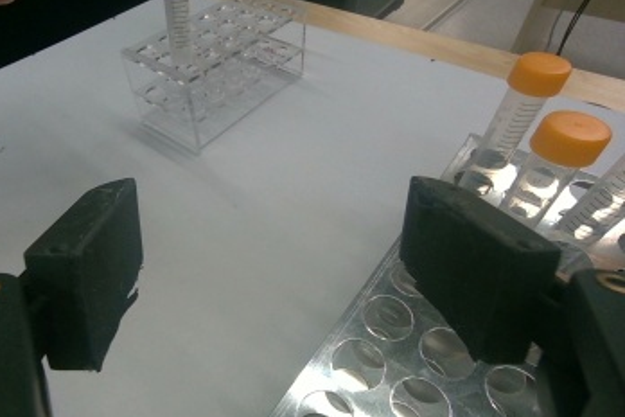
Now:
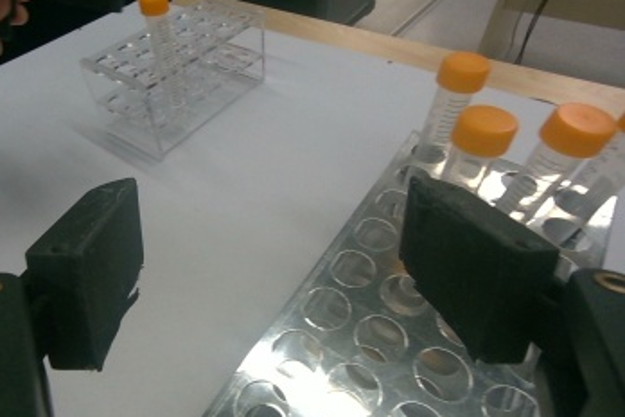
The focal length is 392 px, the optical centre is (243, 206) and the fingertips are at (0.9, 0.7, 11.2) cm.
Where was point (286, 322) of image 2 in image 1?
[346, 330]
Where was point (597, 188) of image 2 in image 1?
out of view
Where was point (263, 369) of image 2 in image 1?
[323, 379]
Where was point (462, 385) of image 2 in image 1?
[528, 406]
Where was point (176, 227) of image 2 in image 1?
[214, 223]
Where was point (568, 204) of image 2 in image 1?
out of view
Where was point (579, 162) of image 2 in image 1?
out of view
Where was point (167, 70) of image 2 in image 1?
[209, 63]
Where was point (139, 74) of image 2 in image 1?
[180, 66]
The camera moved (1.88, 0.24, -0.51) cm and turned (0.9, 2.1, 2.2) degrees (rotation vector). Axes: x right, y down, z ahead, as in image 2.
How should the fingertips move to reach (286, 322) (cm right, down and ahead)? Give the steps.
Same point in image 1: (346, 330)
Lens distortion: small
Without the rotation = (346, 330) rotated by (-0.9, -2.1, -2.2) degrees = (336, 332)
Parallax in x = 336 − 286 = 50 px
Pixels from centre = 336 − 243 = 93 px
Depth = (focal length × move right − pixels from centre × move ahead) ÷ parallax = (392 × 1.88 − 93 × (-0.51)) ÷ 50 = (736.96 − (-47.43)) ÷ 50 = 784.39 ÷ 50 = 15.7 cm
Right of the camera = (x − centre x) × depth ÷ focal length = (286 − 243) × 15.7 ÷ 392 = 1.7 cm
Down from the camera = (y − centre y) × depth ÷ focal length = (322 − 206) × 15.7 ÷ 392 = 4.6 cm
From the fingertips = (right, down, depth) − fingertips = (1.7, 4.6, 15.7) − (0.9, 0.7, 11.2) = (0.8, 3.9, 4.5) cm
If I closed now, would that point be between the fingertips? no
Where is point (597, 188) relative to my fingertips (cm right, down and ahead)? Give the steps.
Same point in image 1: out of view, so can't triangulate
Depth by eye ≈ 17.9 cm
Right of the camera = (x − centre x) × depth ÷ focal length = (597 − 243) × 17.9 ÷ 392 = 16.2 cm
Down from the camera = (y − centre y) × depth ÷ focal length = (188 − 206) × 17.9 ÷ 392 = -0.8 cm
From the fingertips = (right, down, depth) − fingertips = (16.2, -0.8, 17.9) − (0.9, 0.7, 11.2) = (15.3, -1.5, 6.7) cm
If I closed now, would that point be between the fingertips? no
